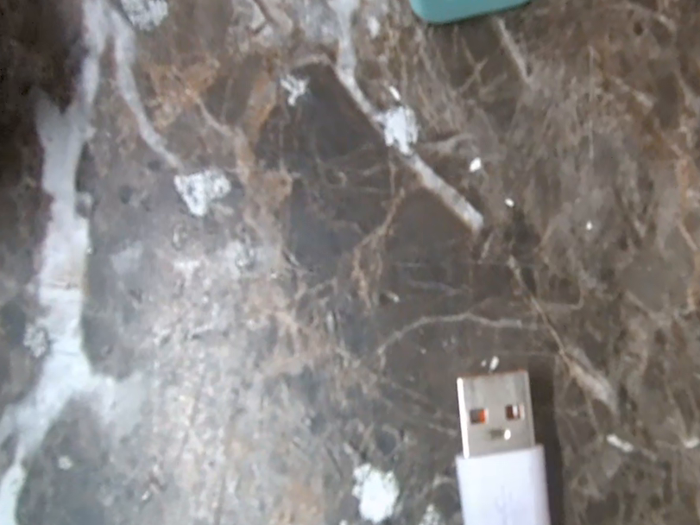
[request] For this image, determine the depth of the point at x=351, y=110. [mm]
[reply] approx. 120 millimeters
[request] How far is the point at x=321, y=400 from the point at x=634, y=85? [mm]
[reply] approx. 82 millimeters
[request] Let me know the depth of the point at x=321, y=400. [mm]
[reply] approx. 108 millimeters
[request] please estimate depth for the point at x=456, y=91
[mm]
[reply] approx. 116 millimeters
